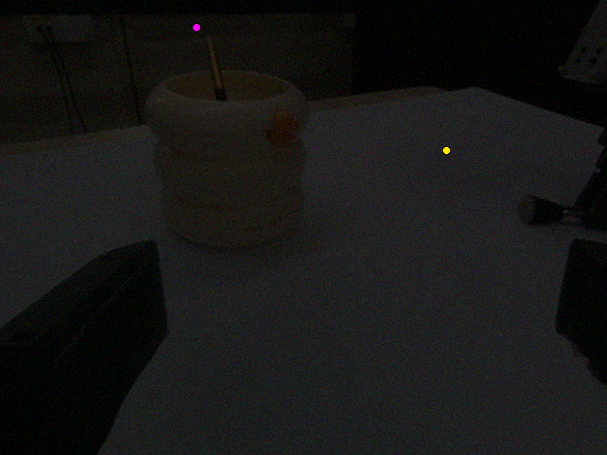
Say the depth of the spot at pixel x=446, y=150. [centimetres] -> 44.9 cm
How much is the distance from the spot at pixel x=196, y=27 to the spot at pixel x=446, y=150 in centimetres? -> 131.0 cm
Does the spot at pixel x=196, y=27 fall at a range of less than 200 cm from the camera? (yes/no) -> Yes
